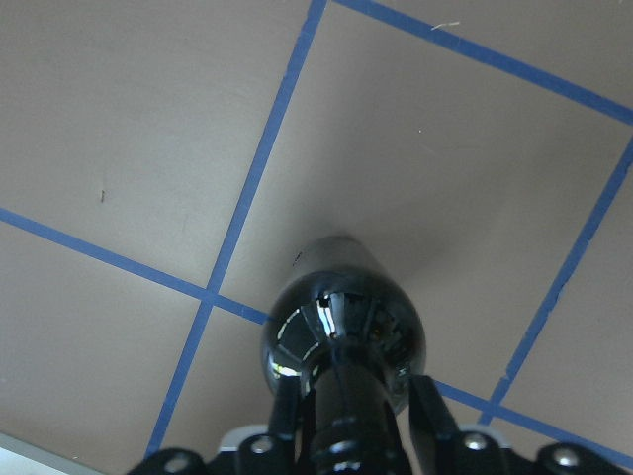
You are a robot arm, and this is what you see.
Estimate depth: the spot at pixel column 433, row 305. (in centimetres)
Around 35.1 centimetres.

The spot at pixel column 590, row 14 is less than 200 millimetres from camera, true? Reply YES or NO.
NO.

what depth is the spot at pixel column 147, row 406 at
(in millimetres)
It's roughly 384 millimetres from the lens.

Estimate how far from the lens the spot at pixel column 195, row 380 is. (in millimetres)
376 millimetres or so.

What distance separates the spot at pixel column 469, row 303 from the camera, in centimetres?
Close to 34.9 centimetres.

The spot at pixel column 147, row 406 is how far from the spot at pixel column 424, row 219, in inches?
Around 10.8 inches.

